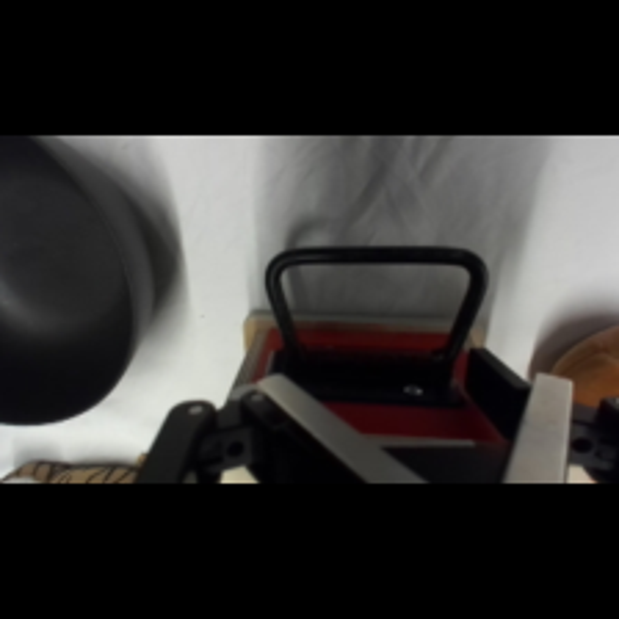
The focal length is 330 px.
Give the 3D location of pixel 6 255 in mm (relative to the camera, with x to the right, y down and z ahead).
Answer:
(-199, -38, 219)

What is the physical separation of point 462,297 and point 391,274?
0.158 feet

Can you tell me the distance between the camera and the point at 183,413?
0.099 m

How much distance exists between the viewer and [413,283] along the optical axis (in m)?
0.211

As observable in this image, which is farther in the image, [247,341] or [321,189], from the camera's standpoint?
[247,341]

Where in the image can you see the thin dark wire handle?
(377, 255)

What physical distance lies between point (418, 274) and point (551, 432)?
0.137m

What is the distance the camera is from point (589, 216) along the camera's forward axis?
19.2 centimetres

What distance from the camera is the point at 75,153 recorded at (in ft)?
0.502

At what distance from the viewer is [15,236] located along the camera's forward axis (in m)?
0.214

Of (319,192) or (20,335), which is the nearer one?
(319,192)

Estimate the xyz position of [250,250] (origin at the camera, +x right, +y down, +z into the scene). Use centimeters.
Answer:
(-3.8, -4.0, 20.9)

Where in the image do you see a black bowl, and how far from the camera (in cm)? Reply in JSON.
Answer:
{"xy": [75, 277], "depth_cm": 22.2}

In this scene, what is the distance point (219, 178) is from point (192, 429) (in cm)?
15.4

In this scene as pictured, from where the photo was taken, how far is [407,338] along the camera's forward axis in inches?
7.71

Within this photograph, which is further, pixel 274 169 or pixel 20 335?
pixel 20 335

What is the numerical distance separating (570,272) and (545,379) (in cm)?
13.6

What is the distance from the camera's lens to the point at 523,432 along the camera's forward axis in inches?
3.26

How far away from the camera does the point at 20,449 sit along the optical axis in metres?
0.282

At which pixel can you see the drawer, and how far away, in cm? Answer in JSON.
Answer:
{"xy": [371, 363], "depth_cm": 15.4}
